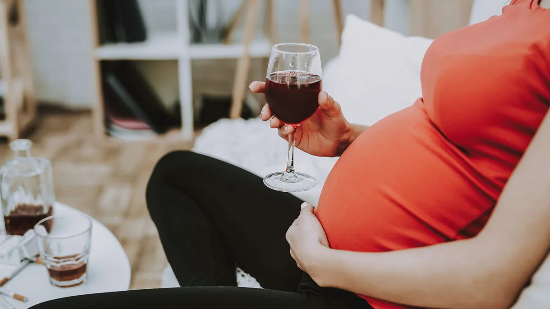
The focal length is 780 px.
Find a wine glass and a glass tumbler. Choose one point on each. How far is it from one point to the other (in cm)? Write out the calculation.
Wine glass: pixel (293, 102), depth ≈ 96.4 cm
Glass tumbler: pixel (65, 248), depth ≈ 102.0 cm
Difference in the image plane ≈ 35.2 cm
Depth difference = 102.0 - 96.4 = 5.6 cm
Distance = √(difference in the image plane² + depth difference²) = √(35.2² + 5.6²) = 35.6 cm
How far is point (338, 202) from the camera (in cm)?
94.0
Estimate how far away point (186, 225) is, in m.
1.09
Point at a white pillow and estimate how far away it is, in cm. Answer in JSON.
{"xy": [377, 71], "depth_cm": 136.0}
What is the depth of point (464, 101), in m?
0.88
